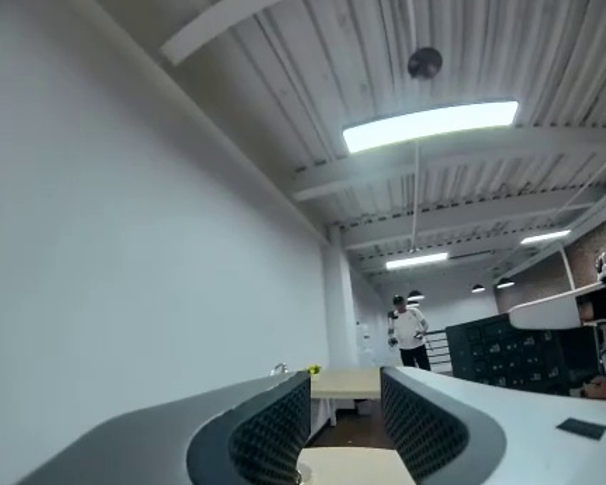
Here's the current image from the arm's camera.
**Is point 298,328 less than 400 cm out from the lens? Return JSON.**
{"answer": true}

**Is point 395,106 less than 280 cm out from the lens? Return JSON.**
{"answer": true}

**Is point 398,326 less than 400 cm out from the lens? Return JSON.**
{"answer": true}

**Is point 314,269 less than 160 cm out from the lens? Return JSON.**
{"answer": false}

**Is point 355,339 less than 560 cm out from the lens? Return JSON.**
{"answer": true}

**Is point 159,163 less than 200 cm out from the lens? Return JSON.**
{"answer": true}

